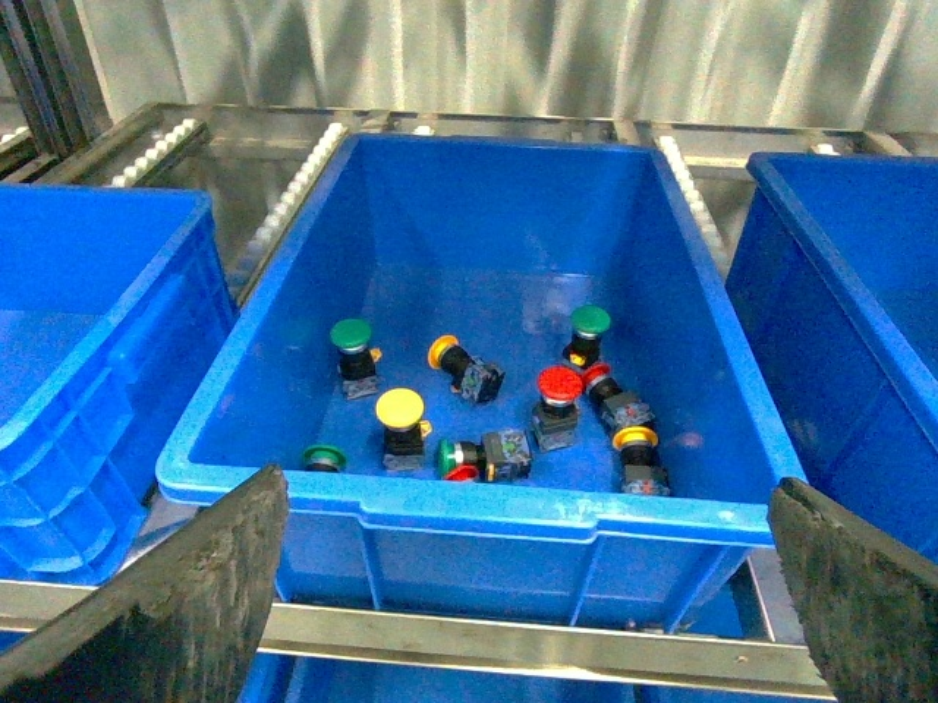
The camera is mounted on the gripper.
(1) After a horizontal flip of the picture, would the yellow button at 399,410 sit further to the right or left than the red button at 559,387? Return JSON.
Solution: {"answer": "right"}
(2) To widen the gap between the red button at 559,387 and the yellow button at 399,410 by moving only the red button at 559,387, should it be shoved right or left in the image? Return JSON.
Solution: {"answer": "right"}
